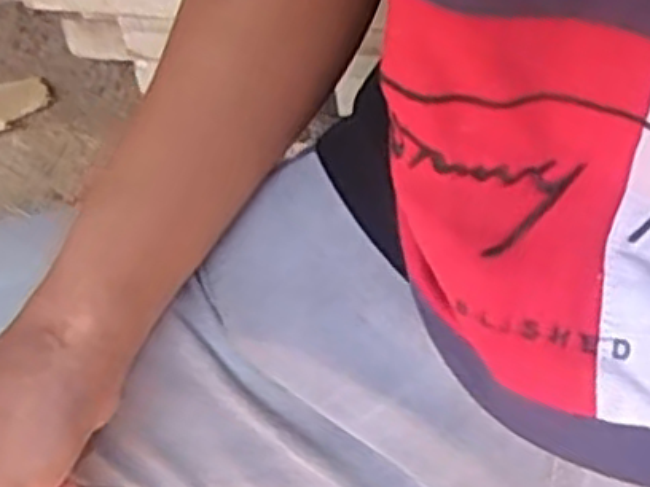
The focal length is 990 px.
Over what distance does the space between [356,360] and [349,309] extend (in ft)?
0.064

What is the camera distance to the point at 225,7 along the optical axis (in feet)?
1.320

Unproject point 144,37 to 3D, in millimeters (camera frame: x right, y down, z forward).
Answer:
(-120, -138, 644)

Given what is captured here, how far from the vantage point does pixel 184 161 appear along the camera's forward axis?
0.386 meters

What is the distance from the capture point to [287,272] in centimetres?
40.4

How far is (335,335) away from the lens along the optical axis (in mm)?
382

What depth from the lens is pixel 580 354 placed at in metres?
0.311

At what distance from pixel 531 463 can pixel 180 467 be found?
5.54 inches

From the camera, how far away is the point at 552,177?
31.6 cm

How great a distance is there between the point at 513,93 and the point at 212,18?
15.7 cm

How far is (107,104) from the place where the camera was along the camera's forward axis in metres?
0.762

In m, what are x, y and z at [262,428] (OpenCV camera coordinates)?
(-0.025, 0.073, 0.401)

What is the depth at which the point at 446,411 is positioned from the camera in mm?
370

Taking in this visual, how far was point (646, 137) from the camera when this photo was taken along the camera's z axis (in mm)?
289

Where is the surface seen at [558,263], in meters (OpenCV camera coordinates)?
(0.074, 0.006, 0.317)
